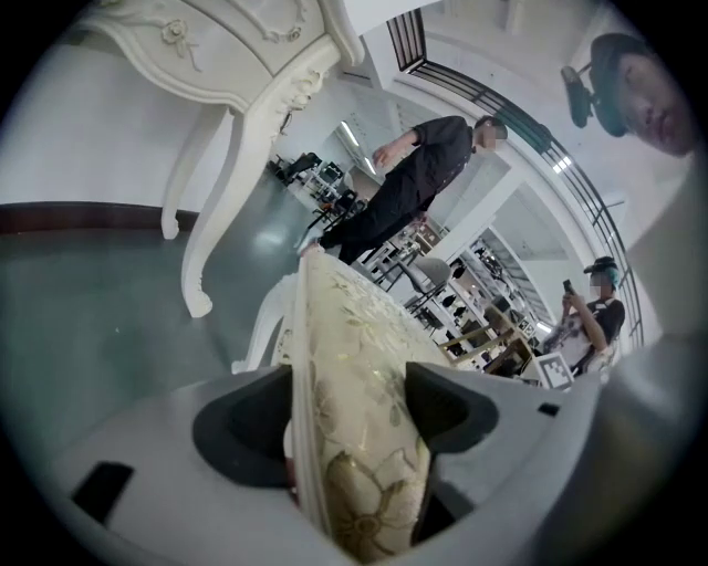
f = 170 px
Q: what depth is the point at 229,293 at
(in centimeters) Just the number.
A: 56.3
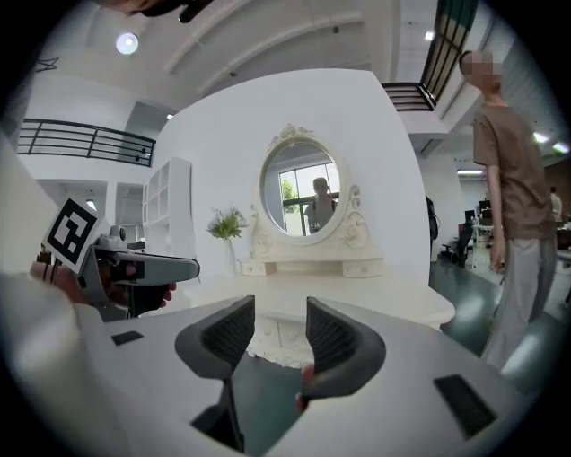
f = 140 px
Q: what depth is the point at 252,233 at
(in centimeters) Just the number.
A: 81.8
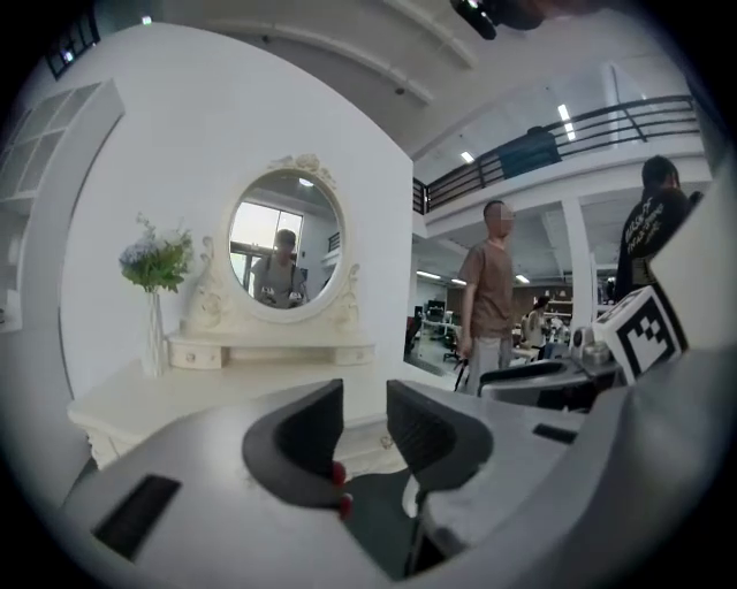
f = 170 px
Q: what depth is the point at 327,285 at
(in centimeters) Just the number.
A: 69.5
